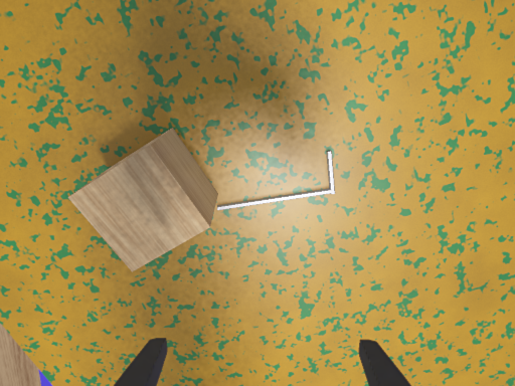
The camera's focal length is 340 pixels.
Prompt: The cube at 149,201 — depth? (Unit: millimeters)
Response: 180 millimeters

Prompt: Not the pixel distance, the real one: how far is the cube at 149,201 from pixel 393,85? (Unit: millimeters)
Response: 163 millimeters

Prompt: Checking: how far is pixel 285,61 from the hex key at 290,196? (Unit: millimeters)
Response: 86 millimeters

Prompt: The hex key at 290,196 is how far from the camera? (Unit: millimeters)
Response: 235 millimeters

Prompt: Which is at less depth: pixel 285,61 or pixel 488,347?
Response: Pixel 285,61

Prompt: Can you tell how far pixel 327,96 is from the camera? (Unit: millimeters)
Response: 216 millimeters

Prompt: Looking at this photo, what's the depth of pixel 350,249? (Unit: millimeters)
Response: 254 millimeters

Prompt: I'm trying to tell which is farther from the camera, pixel 470,219 or pixel 317,51.
Response: Pixel 470,219

